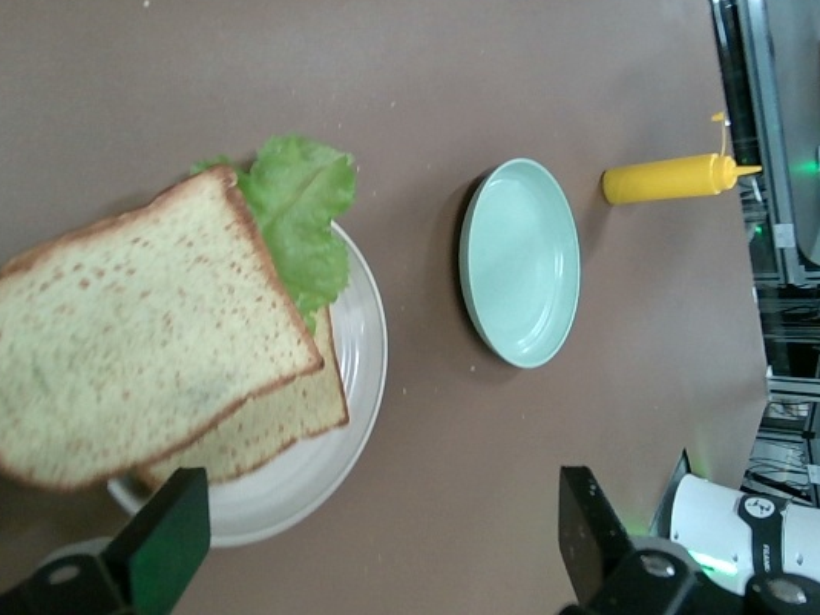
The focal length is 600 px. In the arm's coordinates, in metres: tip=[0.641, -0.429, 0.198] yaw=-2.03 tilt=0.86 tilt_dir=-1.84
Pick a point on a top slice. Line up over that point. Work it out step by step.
Top slice: at (114, 341)
Going straight down, the gripper lands at: (136, 407)
Offset right in the picture ~ -0.009 m
Offset up in the picture ~ 0.031 m
Picture right, in the arm's axes = (cos(yaw), sin(yaw)) = (cos(-2.03), sin(-2.03)) = (-0.443, -0.896)
Picture up, in the arm's axes = (-sin(yaw), cos(yaw)) = (0.896, -0.443)
Move = offset right * picture right + offset up * picture up = -0.009 * (-0.443, -0.896) + 0.031 * (0.896, -0.443) = (0.032, -0.006) m
New position = tip + move = (0.641, -0.429) + (0.032, -0.006) = (0.673, -0.435) m
Distance to move = sqrt(0.032**2 + (-0.006)**2) = 0.033 m
Lined up already (within 0.02 m)? 0.033 >= 0.02, so no
